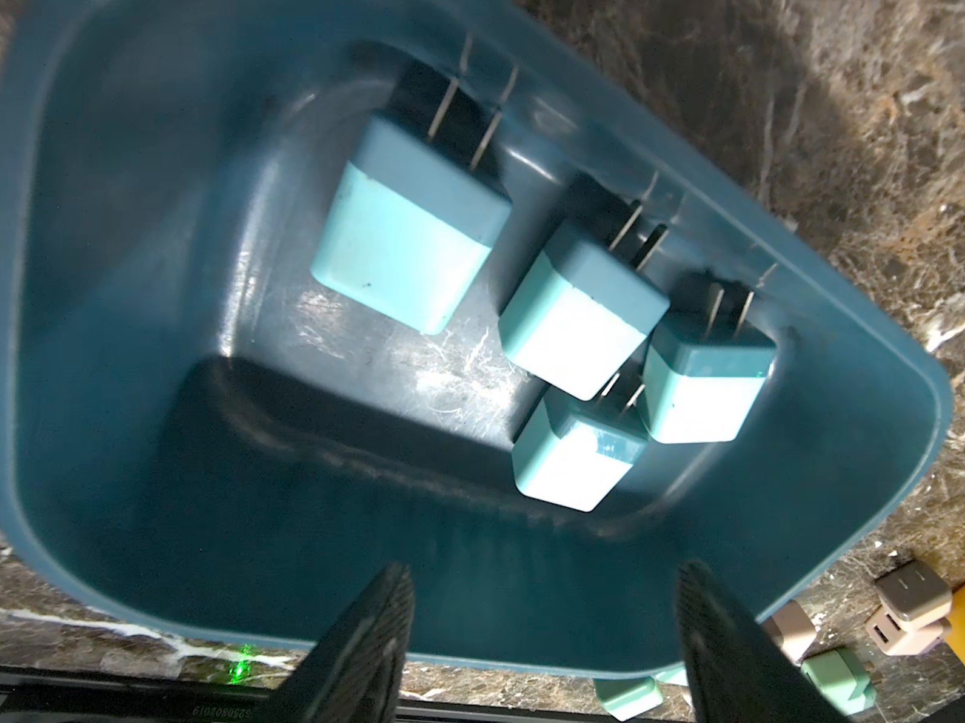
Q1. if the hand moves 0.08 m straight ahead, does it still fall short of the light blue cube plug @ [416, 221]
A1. Nope.

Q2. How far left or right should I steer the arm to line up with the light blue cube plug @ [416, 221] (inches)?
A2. 1.3 in to the left.

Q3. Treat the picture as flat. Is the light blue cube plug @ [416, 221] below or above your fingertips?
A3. Above.

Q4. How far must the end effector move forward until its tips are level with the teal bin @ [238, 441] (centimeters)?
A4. 5.5 cm.

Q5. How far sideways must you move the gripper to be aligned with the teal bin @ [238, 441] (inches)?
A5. 4.3 in to the left.

